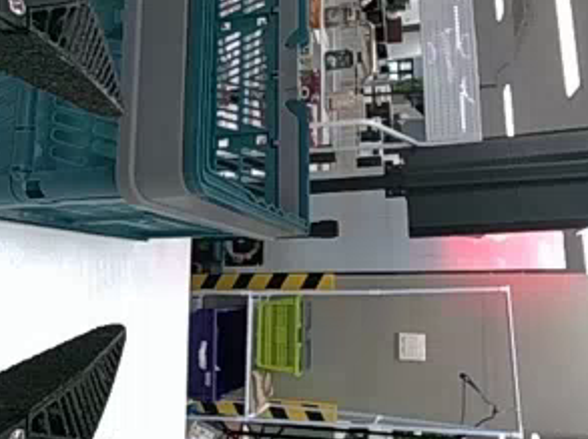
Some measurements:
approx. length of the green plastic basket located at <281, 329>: 12.3 inches.
